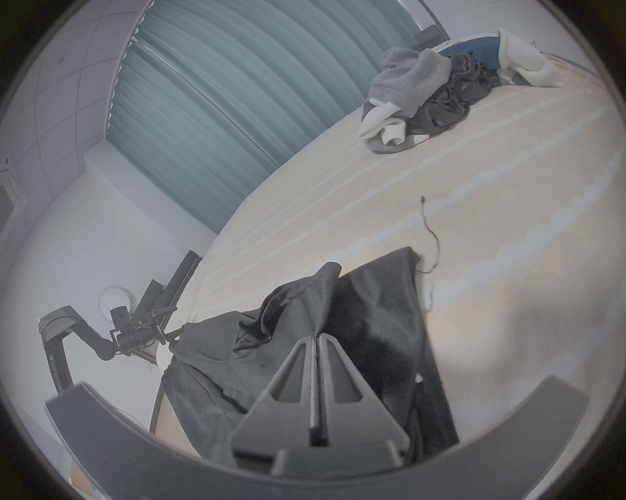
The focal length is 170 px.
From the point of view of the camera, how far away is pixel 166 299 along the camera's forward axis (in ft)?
5.510

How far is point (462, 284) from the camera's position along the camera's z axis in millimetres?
86

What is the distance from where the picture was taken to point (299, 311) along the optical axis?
0.149m

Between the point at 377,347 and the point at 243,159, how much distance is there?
1912mm

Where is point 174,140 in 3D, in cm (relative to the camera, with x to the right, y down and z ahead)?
(-153.7, -121.8, 133.9)

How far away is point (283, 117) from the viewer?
1217 millimetres

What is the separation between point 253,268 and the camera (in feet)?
1.073

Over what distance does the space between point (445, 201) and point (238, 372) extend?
271 mm

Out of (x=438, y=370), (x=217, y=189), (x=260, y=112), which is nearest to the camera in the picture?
(x=438, y=370)

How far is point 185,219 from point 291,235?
260.7 centimetres

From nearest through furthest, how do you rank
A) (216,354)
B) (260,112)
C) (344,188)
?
(216,354)
(344,188)
(260,112)

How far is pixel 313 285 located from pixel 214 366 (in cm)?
18.6

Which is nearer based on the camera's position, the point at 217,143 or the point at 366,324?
the point at 366,324

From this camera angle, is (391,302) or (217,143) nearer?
(391,302)

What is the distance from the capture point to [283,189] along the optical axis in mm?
587

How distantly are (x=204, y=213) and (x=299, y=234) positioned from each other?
246.4 cm

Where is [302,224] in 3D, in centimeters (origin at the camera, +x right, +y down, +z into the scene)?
(-1.9, -4.6, 29.6)

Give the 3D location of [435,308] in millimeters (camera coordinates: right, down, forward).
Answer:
(79, 38, 91)

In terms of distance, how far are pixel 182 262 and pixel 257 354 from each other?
255.2 centimetres

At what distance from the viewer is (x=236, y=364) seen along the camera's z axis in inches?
6.32

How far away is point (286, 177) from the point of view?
2.272 ft

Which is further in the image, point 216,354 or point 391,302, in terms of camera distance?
point 216,354

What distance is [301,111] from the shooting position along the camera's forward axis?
116.6 cm
